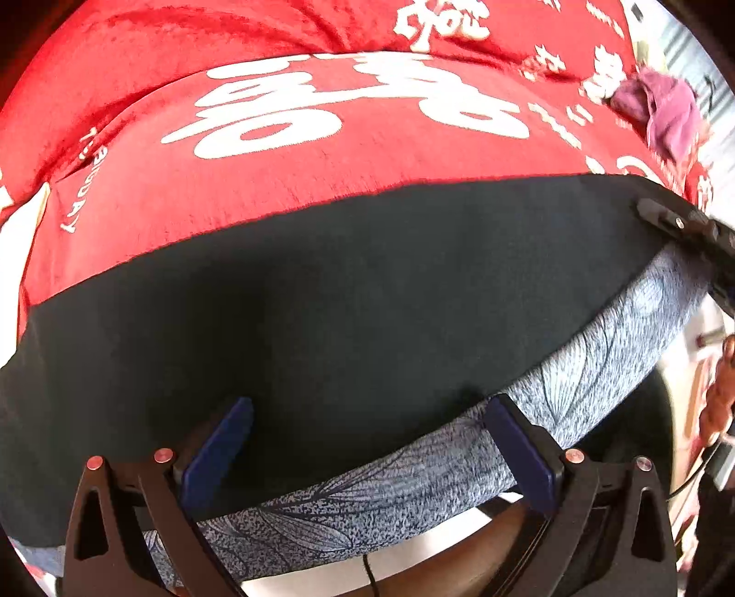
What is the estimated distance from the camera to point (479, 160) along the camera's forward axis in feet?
0.612

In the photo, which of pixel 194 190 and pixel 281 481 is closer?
pixel 281 481

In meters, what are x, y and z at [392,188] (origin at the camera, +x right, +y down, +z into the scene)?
(0.014, -0.075, 0.161)

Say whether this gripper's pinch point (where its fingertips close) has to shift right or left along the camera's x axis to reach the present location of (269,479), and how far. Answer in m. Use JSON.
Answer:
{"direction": "left", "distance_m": 0.041}

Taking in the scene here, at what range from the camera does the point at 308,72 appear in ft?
0.803

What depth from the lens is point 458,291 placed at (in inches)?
5.43

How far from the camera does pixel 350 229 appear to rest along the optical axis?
14.5cm

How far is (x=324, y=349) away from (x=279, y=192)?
10.0cm

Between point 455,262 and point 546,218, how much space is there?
3.85 inches

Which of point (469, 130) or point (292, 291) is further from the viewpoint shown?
point (469, 130)

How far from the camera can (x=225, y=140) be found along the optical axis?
0.178 m

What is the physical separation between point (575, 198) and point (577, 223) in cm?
3.7

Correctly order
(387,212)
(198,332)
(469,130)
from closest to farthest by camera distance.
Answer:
(198,332)
(387,212)
(469,130)

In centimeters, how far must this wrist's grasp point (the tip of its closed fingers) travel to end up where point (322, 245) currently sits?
7.2

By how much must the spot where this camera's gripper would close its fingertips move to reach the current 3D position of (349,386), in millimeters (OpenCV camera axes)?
(-8, -3, -15)

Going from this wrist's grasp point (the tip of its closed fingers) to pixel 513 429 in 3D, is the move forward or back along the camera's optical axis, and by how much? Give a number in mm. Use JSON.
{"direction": "back", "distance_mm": 48}

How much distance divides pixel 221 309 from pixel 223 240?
4.1cm

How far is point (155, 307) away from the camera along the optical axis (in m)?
0.117

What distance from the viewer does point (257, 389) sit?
0.111 metres

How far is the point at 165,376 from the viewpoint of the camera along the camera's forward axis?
0.106m

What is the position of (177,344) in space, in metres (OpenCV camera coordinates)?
(-0.092, 0.016, 0.112)

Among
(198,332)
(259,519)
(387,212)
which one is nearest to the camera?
(259,519)

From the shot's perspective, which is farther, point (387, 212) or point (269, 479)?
point (387, 212)

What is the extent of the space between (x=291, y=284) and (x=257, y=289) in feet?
0.056

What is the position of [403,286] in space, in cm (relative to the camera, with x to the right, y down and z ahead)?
(1.7, -1.2, 13.6)

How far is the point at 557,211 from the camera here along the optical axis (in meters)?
0.177

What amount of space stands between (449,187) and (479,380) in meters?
0.122
